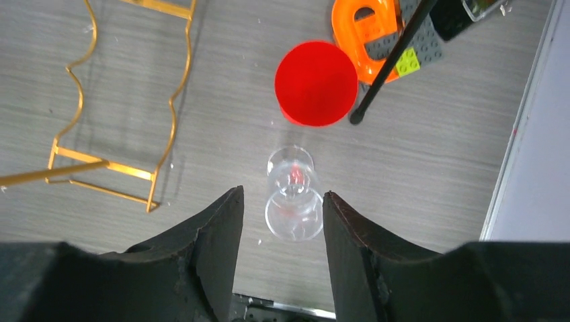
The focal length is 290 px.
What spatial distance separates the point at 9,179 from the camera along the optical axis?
0.881 feet

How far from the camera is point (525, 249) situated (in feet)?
0.111

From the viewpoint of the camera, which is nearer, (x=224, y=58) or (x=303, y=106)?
(x=303, y=106)

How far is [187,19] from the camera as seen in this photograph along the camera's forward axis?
0.423 meters

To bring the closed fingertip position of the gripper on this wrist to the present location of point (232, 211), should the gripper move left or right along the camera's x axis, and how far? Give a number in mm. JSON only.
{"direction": "left", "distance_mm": 19}

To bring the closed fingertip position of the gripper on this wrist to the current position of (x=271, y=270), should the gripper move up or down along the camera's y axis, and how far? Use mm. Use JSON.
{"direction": "down", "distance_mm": 165}

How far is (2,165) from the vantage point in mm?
462

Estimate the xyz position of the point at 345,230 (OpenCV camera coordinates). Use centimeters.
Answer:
(1.8, 2.1, 9.0)

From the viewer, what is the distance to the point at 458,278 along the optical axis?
0.123ft

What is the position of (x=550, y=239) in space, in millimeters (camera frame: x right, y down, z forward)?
(355, 104, 387)

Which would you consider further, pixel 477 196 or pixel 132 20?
pixel 477 196

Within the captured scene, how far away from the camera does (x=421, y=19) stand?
285 mm

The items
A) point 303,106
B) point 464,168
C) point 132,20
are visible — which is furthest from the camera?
point 464,168

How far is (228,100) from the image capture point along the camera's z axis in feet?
1.480

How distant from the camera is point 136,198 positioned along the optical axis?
46.5 cm

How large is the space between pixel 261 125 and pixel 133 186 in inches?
9.02

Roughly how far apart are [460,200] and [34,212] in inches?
27.42

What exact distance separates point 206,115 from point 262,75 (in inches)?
4.21

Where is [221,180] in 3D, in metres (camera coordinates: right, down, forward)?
(-0.104, 0.029, 0.466)

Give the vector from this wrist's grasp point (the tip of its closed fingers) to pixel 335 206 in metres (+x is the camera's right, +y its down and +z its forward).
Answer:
(0.022, 0.001, -0.035)

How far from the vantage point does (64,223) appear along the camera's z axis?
47.3 centimetres

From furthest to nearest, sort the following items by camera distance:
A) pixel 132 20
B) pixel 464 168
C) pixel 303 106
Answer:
pixel 464 168 > pixel 132 20 > pixel 303 106

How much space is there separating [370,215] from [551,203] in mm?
243

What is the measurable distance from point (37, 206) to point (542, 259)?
0.621 meters

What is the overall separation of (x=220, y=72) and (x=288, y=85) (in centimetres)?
20.0

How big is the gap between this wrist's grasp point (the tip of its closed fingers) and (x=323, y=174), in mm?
322
